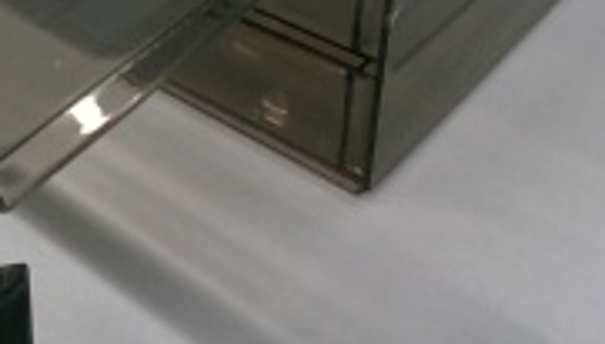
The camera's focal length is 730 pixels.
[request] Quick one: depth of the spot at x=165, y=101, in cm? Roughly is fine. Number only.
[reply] 20
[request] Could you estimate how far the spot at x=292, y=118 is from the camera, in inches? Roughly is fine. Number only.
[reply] 7
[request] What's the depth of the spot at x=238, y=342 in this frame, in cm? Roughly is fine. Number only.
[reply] 15
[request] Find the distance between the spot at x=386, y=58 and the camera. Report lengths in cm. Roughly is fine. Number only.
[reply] 15
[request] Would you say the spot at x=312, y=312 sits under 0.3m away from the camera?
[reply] Yes.
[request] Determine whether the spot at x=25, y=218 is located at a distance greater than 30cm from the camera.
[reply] No.
